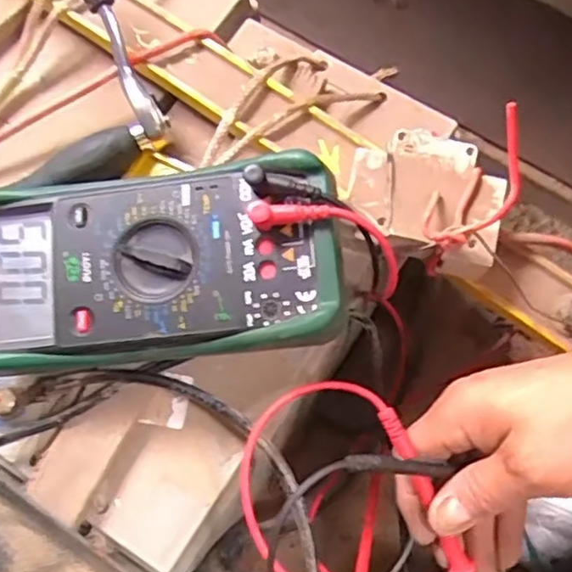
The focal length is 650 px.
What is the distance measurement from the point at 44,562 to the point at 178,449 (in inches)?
6.36

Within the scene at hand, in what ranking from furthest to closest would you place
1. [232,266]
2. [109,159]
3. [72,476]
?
[109,159]
[72,476]
[232,266]

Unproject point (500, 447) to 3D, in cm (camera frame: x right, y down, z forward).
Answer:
(10.0, 7.5, 29.8)

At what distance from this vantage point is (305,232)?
0.310 m

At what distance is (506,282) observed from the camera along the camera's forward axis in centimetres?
35.3

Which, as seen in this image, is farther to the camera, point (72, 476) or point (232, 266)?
point (72, 476)

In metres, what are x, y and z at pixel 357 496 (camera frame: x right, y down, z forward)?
(0.059, 0.173, 0.526)

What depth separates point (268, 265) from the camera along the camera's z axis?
0.312 meters

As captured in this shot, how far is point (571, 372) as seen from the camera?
0.289m

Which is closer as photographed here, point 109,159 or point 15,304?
point 15,304

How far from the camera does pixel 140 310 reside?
32.0 centimetres

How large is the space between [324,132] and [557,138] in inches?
12.54

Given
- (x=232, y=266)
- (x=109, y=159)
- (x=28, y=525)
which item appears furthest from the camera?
(x=109, y=159)

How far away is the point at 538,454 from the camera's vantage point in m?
0.279

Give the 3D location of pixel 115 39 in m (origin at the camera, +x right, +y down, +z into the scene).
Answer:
(-0.102, -0.148, 0.400)

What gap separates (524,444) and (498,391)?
28 mm

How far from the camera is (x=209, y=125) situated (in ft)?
1.356

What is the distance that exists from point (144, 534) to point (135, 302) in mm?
127

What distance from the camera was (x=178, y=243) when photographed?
323 mm

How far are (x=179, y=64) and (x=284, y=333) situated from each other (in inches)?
8.00

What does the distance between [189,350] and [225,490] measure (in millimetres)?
88

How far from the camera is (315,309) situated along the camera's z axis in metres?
0.301

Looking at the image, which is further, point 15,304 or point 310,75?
point 310,75
